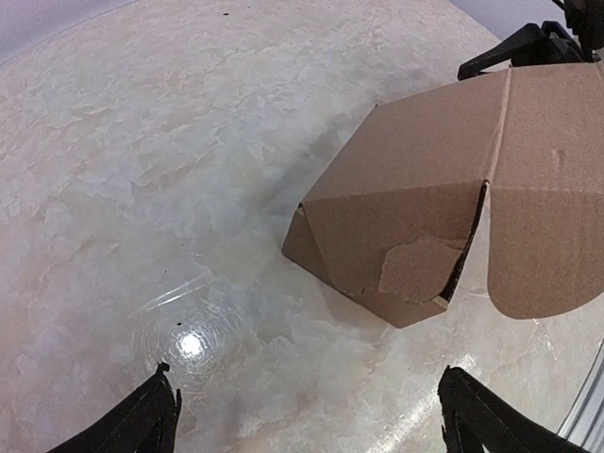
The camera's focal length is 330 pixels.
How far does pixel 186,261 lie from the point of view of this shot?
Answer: I'd say 21.9 centimetres.
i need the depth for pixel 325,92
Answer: Estimated at 31.3 centimetres.
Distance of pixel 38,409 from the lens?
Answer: Estimated at 15.2 centimetres.
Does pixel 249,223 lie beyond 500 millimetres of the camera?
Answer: no
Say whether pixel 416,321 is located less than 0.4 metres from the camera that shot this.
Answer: yes
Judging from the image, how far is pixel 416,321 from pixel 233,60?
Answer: Somewhere around 30.1 centimetres.
